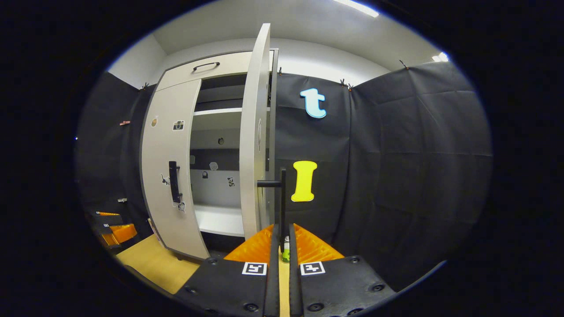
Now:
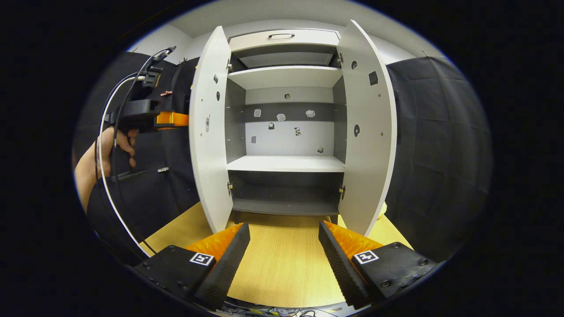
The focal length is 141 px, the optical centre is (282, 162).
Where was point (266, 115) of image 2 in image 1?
[201, 162]
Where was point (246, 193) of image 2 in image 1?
hidden
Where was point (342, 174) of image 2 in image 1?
hidden
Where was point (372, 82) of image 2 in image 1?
hidden
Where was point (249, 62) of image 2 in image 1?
hidden
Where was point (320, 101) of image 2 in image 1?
hidden
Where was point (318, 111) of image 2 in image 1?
hidden
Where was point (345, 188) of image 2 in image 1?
hidden
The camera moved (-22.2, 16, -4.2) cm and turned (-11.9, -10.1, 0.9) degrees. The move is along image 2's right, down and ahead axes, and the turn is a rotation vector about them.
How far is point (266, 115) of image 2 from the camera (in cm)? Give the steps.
In image 1: (201, 162)
Lens distortion: too large to triangulate
Depth by eye ≈ 73.7 cm
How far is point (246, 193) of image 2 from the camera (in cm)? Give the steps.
In image 1: hidden, so can't triangulate
Depth by eye ≈ 71.1 cm
